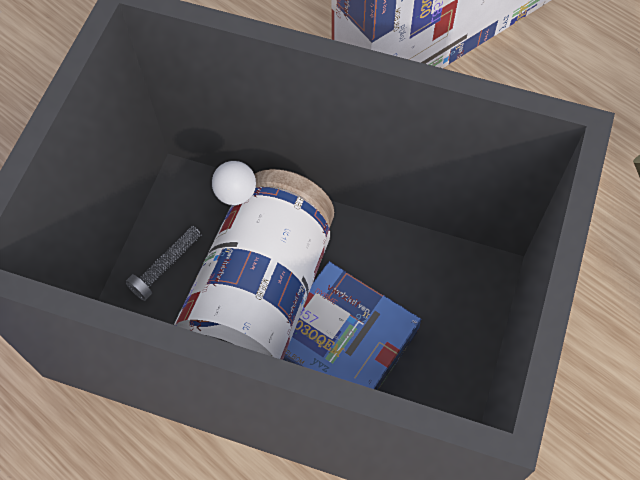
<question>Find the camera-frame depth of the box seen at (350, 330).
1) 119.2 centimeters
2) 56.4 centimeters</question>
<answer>2</answer>
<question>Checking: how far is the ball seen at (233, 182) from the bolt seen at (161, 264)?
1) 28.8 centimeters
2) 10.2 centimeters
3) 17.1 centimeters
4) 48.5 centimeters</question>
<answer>2</answer>
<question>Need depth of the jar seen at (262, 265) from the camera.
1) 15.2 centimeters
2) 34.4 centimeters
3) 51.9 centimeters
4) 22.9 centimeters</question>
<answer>3</answer>
